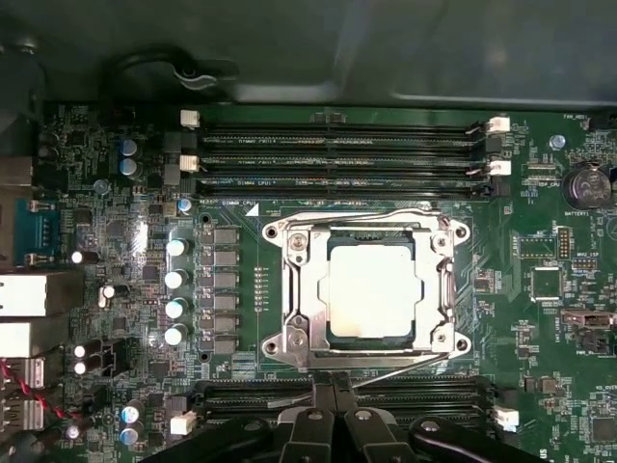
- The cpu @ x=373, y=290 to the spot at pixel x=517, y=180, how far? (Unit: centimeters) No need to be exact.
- about 9 cm
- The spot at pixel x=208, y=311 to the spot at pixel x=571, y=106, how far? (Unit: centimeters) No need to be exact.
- about 21 cm
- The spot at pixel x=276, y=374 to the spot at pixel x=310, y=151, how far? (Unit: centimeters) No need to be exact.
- about 11 cm
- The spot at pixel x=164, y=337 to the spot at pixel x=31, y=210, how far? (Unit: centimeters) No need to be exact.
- about 9 cm
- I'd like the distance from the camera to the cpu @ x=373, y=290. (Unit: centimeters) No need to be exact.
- about 18 cm
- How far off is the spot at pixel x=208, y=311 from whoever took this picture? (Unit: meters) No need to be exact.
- about 0.18 m
